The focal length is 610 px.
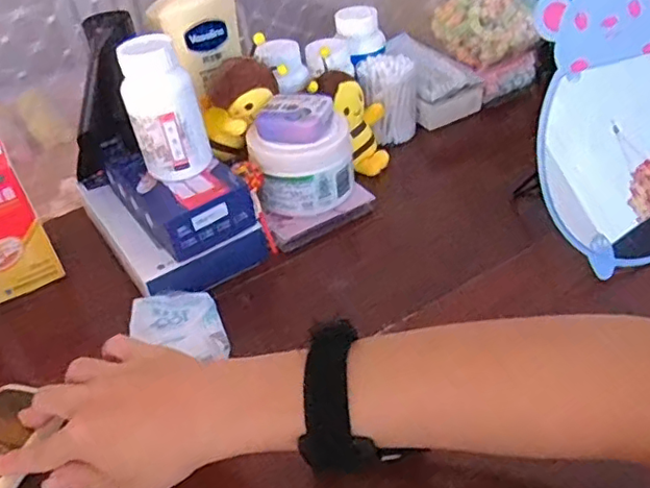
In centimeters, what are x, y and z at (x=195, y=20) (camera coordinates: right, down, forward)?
(-10.9, -18.8, 50.8)

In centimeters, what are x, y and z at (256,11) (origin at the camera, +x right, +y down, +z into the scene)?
(-7.7, -26.1, 68.0)

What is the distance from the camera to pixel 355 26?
2.014 ft

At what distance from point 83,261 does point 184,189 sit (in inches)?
8.41

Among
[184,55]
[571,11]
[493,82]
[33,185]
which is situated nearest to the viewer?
[571,11]

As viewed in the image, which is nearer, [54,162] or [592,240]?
[592,240]

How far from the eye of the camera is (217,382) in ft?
0.951

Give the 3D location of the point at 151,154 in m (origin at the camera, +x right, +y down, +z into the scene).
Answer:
(-0.132, -0.068, 0.463)

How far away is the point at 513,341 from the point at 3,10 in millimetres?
523

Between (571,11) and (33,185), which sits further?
(33,185)

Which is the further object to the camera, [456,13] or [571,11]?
[456,13]

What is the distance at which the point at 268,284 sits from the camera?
0.478m

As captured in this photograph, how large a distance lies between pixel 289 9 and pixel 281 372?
0.537 metres

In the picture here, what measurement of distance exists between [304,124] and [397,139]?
17.1cm

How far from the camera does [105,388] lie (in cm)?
32.9

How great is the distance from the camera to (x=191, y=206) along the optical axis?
446 mm

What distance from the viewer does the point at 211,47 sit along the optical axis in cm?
52.4

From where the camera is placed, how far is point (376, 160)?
585 millimetres

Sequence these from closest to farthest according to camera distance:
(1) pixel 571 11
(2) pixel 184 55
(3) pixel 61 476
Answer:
(3) pixel 61 476 < (1) pixel 571 11 < (2) pixel 184 55

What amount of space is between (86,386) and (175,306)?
0.371 ft

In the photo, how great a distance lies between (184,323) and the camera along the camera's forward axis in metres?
0.431

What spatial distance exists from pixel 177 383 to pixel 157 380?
2.0 cm

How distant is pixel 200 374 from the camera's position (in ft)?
0.979
